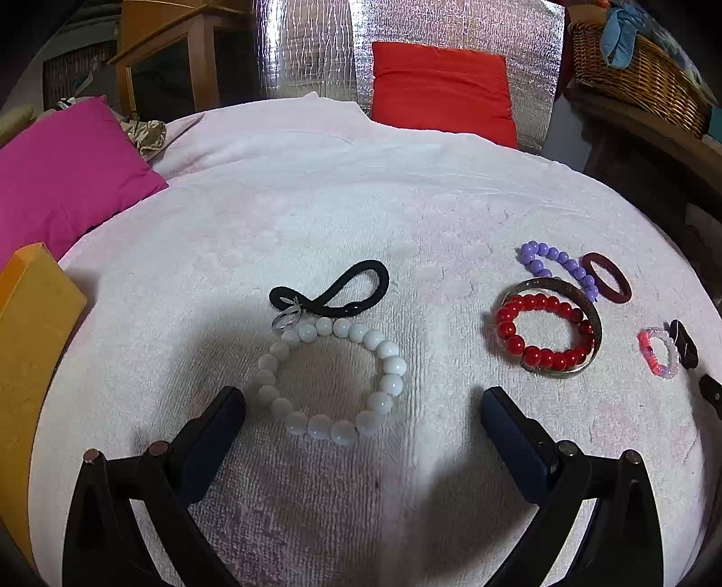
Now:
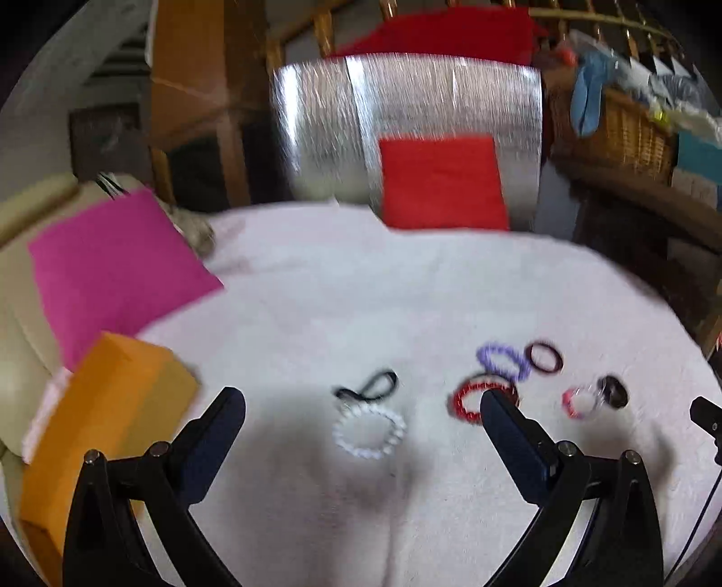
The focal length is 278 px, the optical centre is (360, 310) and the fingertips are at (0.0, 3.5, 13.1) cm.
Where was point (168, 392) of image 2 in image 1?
[40, 308]
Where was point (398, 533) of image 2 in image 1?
out of view
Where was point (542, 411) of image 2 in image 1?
[622, 355]
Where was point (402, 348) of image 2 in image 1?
[398, 235]
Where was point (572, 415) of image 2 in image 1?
[655, 367]
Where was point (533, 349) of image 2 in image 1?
[592, 263]
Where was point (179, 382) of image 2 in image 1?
[54, 293]
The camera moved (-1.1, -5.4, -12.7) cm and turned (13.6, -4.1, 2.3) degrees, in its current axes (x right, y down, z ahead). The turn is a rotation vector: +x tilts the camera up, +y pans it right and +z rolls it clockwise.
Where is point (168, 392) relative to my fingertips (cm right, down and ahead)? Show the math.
Match in image 1: (40, 308)
Lens distortion: too large to triangulate
Depth ≈ 21.8 cm
Right of the camera ≈ -19.0 cm
Down from the camera ≈ 8.1 cm
From the fingertips = (right, down, depth) - fingertips = (-19.0, 8.1, 21.8) - (0.0, 3.5, 13.1) = (-19.0, 4.6, 8.7) cm
Between the fingers? no
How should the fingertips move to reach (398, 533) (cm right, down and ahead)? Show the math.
Match in image 1: out of view, so can't triangulate
Depth ≈ 15.3 cm
Right of the camera ≈ 2.8 cm
Down from the camera ≈ 16.3 cm
From the fingertips = (right, down, depth) - fingertips = (2.8, 16.3, 15.3) - (0.0, 3.5, 13.1) = (2.8, 12.8, 2.2) cm
Between the fingers? no
